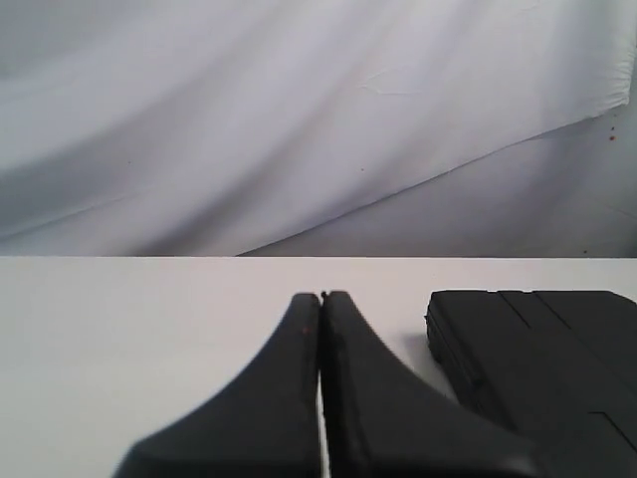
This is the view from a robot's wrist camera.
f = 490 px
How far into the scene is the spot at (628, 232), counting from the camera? ~1036 mm
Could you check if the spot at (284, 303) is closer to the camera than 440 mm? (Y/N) N
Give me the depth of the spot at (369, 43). ~869 mm
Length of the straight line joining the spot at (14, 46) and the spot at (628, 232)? ~1225 mm
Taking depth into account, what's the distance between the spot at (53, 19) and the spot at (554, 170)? ~956 mm
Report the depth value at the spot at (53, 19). ~834 mm
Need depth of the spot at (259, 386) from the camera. ~74 mm
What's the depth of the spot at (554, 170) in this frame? ~976 mm
